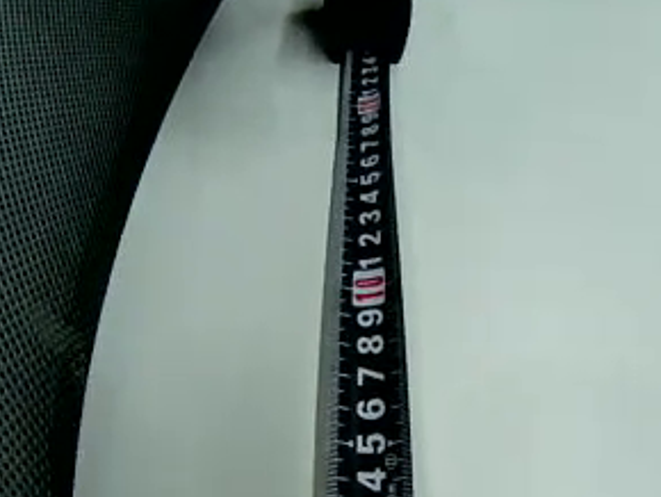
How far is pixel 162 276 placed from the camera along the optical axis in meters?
0.174

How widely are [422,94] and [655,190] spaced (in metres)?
0.119

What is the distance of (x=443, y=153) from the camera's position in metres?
0.202

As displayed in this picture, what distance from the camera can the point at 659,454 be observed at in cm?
12.1

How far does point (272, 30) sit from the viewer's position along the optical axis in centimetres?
27.9

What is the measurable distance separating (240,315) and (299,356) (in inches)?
1.03

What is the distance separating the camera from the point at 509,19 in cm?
28.3

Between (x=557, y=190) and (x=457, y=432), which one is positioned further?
(x=557, y=190)

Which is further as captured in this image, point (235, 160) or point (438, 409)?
point (235, 160)

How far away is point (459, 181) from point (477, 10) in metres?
0.174

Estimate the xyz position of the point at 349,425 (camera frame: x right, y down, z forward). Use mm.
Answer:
(5, 49, 130)

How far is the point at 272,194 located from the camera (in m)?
0.193

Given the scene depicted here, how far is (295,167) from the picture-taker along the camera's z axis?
0.661ft

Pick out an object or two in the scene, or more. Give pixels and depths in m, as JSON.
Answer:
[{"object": "blade", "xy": [365, 318], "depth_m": 0.151}]

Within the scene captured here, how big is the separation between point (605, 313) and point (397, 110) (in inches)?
5.03

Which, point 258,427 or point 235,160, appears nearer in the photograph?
point 258,427

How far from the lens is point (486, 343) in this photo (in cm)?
14.9

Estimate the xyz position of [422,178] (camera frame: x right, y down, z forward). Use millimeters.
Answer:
(36, -29, 193)
